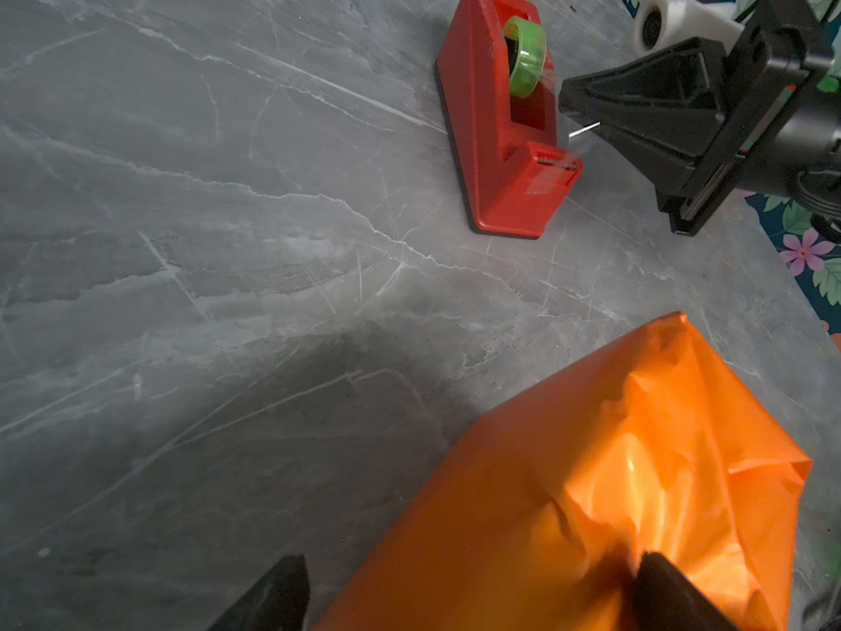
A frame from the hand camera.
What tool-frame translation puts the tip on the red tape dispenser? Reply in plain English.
Move the gripper 1.0 centimeters to the right, 12.9 centimeters up and 23.6 centimeters forward.

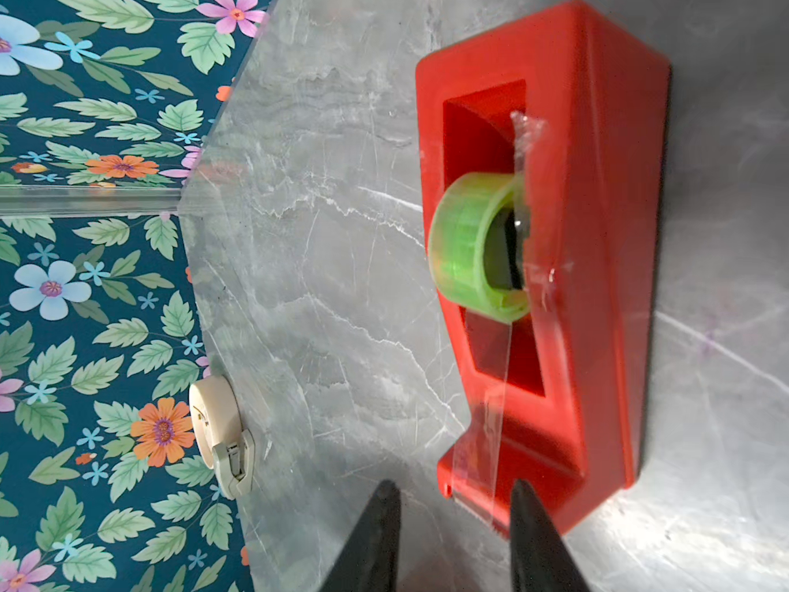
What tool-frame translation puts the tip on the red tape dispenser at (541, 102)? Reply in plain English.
Move the gripper 2.4 centimeters to the right, 8.2 centimeters up and 4.4 centimeters forward.

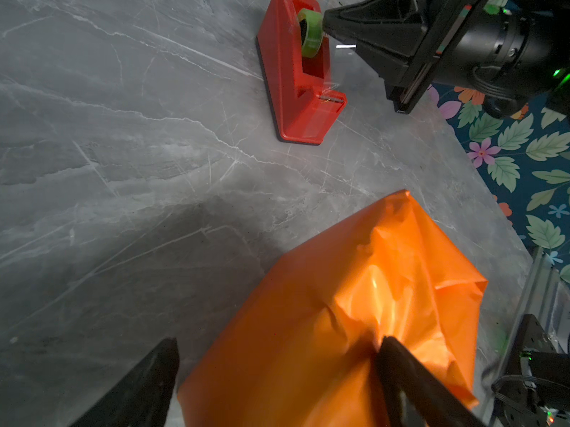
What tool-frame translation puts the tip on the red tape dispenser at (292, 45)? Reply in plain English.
Move the gripper 1.0 centimeters to the right, 12.0 centimeters up and 22.5 centimeters forward.

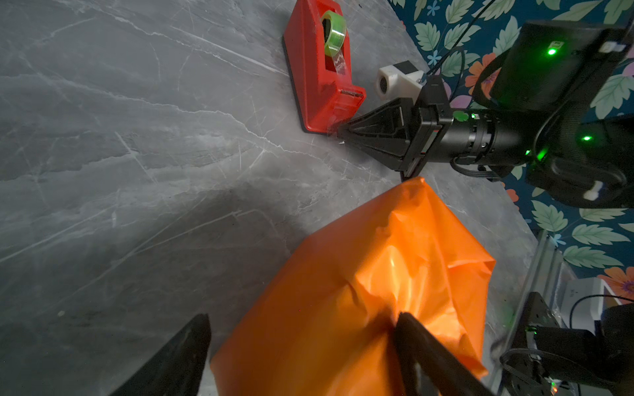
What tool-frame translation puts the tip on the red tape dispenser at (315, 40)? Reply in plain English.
Move the gripper 1.0 centimeters to the right, 12.4 centimeters up and 23.6 centimeters forward.

